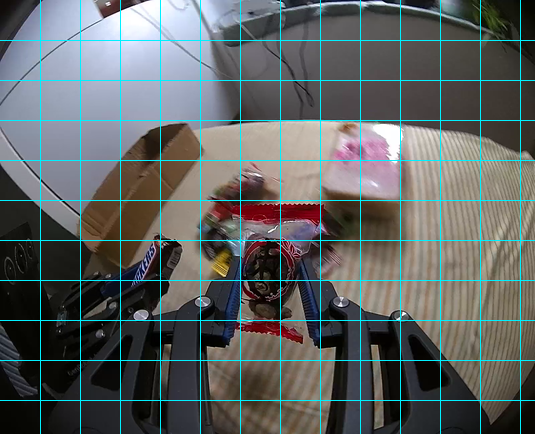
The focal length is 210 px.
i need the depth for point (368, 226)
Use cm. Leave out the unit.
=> 18.9
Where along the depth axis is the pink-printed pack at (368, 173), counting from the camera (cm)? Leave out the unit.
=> 18.4
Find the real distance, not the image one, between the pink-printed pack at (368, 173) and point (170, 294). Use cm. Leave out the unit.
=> 25.5
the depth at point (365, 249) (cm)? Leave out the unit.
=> 17.7
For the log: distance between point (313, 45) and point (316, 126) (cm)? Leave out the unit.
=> 33.7
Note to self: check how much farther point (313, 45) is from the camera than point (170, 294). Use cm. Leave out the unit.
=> 20.3
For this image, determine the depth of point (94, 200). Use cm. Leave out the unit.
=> 30.6
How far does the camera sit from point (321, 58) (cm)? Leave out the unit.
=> 43.8
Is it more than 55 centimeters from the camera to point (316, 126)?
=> nope
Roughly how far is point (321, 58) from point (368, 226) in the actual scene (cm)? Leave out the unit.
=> 50.4
